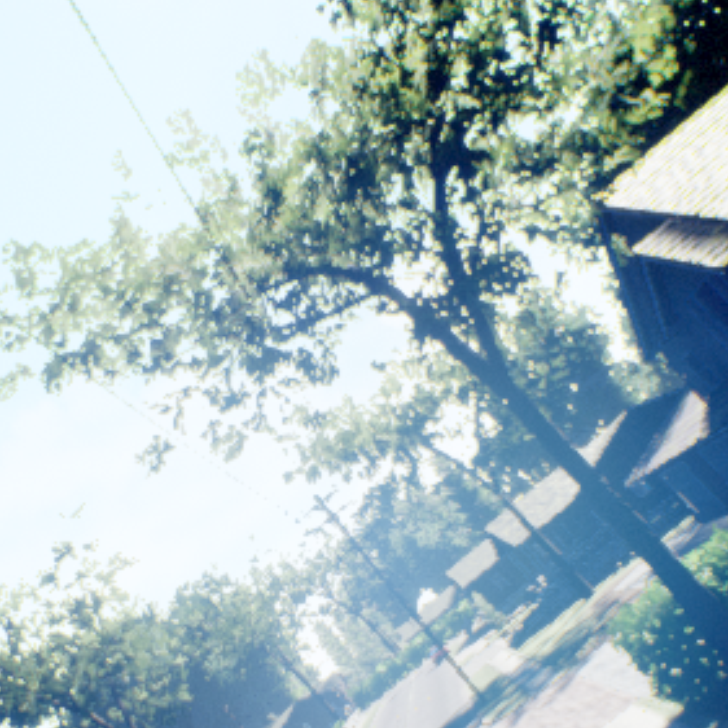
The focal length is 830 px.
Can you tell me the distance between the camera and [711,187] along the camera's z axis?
24.6 meters

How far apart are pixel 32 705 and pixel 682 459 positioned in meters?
33.5

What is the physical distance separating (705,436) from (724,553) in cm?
1404

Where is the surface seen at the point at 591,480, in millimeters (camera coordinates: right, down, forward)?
(4525, 2477, 16971)

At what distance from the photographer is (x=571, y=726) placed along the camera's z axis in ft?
68.4

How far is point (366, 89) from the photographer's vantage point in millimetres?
13490

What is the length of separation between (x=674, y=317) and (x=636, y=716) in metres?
13.0

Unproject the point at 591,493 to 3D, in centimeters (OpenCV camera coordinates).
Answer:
(453, 273, 1692)

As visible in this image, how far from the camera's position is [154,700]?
45.5 metres

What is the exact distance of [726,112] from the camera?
27716mm

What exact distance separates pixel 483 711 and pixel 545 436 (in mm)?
20292

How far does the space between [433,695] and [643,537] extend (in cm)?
4289

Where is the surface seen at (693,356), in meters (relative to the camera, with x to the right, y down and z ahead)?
(11.65, 0.09, 31.55)

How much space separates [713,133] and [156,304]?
17262 millimetres

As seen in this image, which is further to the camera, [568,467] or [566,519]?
[566,519]

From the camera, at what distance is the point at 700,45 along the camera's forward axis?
5725cm

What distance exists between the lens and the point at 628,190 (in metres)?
27.4

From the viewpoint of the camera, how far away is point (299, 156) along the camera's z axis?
62.0 feet

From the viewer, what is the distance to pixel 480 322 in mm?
18091
